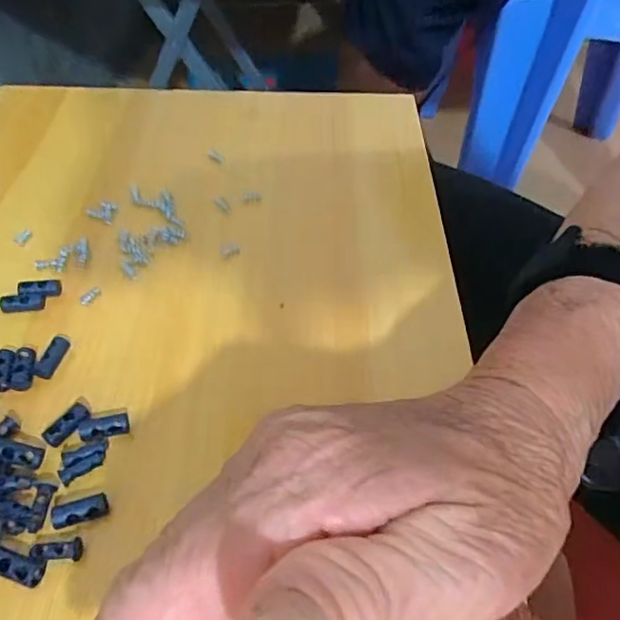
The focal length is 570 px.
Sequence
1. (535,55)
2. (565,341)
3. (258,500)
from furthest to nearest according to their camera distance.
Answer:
1. (535,55)
2. (565,341)
3. (258,500)

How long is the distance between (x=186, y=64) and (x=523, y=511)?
0.95 metres

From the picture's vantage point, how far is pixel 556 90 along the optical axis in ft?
2.56

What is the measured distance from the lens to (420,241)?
30.4cm

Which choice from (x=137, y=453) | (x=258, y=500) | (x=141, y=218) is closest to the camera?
(x=258, y=500)

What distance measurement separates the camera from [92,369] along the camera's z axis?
245 millimetres

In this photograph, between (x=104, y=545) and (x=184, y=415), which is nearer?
(x=104, y=545)

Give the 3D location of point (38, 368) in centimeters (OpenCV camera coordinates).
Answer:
(-11.4, 2.4, 23.9)

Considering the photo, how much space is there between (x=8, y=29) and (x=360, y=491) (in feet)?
3.02

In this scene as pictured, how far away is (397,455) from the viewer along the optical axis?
12.4cm

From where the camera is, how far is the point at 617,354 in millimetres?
183

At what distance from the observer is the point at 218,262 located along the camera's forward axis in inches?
11.49

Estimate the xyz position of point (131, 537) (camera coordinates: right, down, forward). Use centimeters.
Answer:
(-6.3, 8.0, 20.1)

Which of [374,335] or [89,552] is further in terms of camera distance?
[374,335]

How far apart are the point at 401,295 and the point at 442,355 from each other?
0.130 feet

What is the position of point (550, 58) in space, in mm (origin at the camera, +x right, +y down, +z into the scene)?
(317, -332, 755)

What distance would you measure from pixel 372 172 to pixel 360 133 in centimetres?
4.4

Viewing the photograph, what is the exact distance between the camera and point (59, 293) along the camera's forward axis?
0.27 m

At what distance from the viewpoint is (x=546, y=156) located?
47.22 inches

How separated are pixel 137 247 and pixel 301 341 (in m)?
0.10

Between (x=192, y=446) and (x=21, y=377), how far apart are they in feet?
0.26

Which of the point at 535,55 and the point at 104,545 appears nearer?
the point at 104,545

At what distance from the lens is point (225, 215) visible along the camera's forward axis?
1.034 ft
